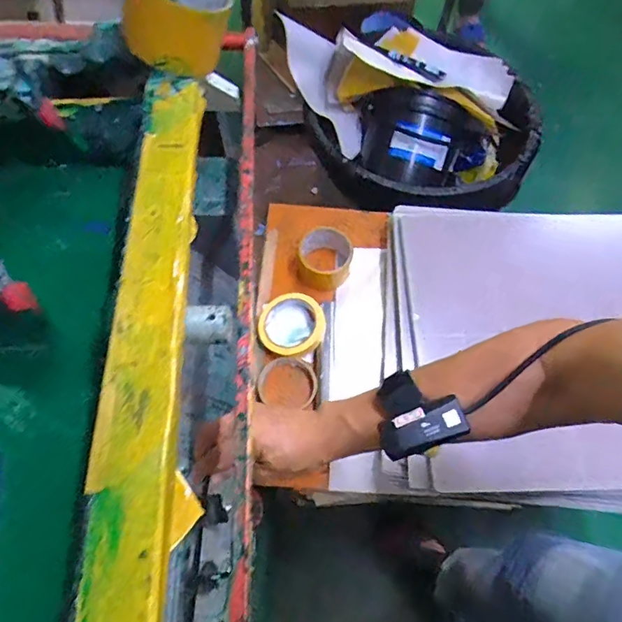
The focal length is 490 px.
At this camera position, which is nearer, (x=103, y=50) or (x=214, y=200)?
(x=103, y=50)

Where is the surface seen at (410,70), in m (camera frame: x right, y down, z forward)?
(0.195, -0.470, 0.958)

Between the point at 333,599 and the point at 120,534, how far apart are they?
109.2cm

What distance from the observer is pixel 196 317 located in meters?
0.423

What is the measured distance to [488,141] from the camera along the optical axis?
1.112 m

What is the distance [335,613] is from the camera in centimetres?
117.2

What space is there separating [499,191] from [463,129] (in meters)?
0.162

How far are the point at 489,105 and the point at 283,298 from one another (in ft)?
2.207

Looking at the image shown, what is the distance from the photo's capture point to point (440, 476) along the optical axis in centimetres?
61.4

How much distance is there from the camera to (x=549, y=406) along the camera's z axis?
15.27 inches

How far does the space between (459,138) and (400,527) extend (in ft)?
3.039

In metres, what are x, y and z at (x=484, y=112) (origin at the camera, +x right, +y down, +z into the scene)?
(0.362, -0.414, 1.019)

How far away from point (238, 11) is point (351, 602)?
1626 mm

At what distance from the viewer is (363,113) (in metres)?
1.067

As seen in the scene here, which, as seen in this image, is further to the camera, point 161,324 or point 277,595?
point 277,595

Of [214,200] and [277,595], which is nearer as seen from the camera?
[214,200]

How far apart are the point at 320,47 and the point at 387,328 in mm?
709

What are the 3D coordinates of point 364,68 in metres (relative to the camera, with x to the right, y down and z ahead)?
(0.106, -0.480, 0.966)

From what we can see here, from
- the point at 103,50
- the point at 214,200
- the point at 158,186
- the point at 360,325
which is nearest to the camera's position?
the point at 158,186

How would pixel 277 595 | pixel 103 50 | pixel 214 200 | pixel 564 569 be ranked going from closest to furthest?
pixel 103 50 < pixel 214 200 < pixel 564 569 < pixel 277 595

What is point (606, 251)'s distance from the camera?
812 mm

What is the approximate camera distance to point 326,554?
3.948ft

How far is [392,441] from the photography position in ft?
1.292
